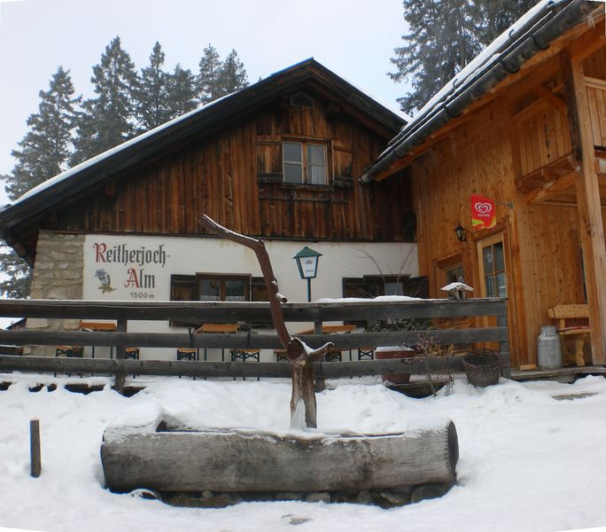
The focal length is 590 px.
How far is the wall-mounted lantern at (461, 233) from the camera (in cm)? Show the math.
Edges: (458, 224), (462, 242)
Physical size ≈ 31.1 cm
Apparent size = √((462 − 458)² + (242 − 224)²) = 18 px
Depth = focal length × physical size ÷ apparent size = 590 × 31.1 ÷ 18 = 1019.4 cm
